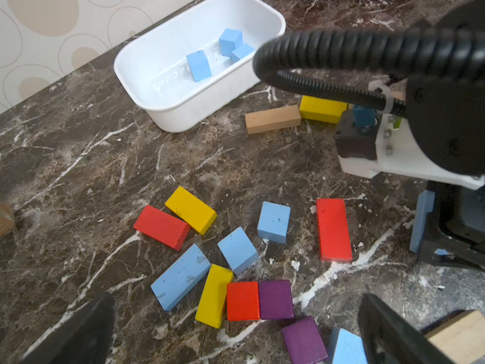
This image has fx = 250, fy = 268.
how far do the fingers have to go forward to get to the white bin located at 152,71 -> about 384 mm
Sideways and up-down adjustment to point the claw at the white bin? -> 144 mm left / 35 mm up
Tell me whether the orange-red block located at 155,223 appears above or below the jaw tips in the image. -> above
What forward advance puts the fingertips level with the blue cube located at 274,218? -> about 142 mm
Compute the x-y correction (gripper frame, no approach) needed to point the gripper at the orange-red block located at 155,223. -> 95 mm left / 97 mm down
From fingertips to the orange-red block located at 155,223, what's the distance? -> about 214 mm
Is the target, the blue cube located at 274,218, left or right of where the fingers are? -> right
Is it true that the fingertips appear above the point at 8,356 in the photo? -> yes
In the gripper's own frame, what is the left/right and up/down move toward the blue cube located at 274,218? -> 39 mm right / 71 mm down
